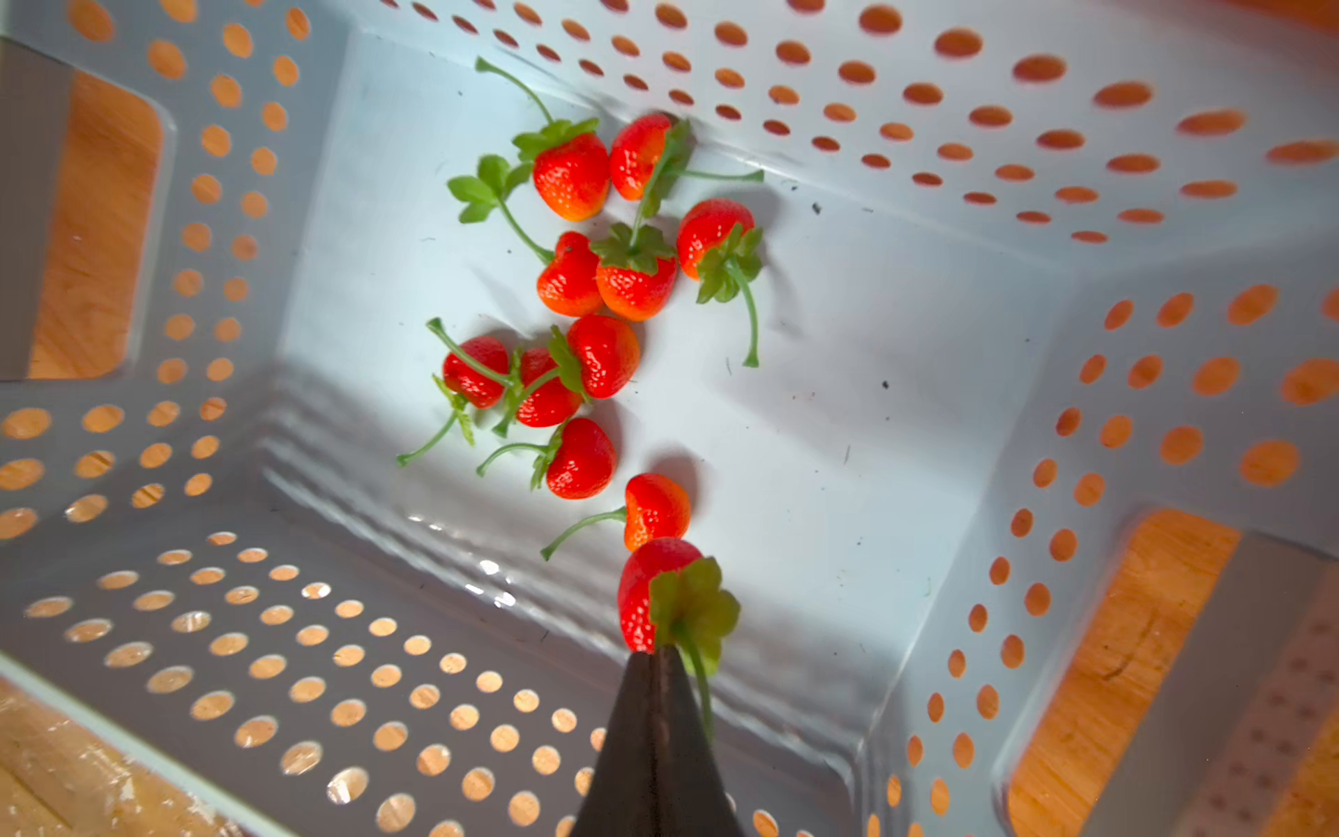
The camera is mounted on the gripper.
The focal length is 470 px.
Not the length, the width: how wide is the bright red strawberry @ (569, 291)?
A. 0.7 inches B. 1.4 inches
A
